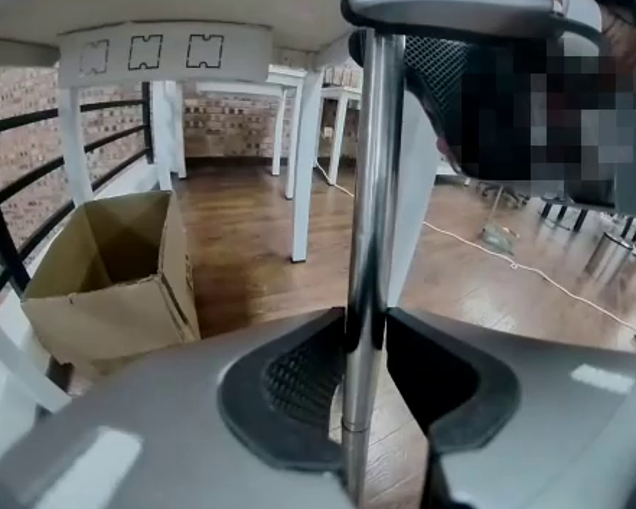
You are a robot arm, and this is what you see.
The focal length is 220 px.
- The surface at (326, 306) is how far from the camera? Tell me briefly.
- Depth: 71.8 centimetres.
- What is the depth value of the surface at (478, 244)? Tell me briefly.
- Depth: 106.6 centimetres.
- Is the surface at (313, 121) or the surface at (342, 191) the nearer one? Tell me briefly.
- The closer one is the surface at (313, 121).
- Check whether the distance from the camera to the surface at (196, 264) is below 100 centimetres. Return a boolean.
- True
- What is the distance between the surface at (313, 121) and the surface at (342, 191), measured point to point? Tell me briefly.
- Roughly 99.4 centimetres.
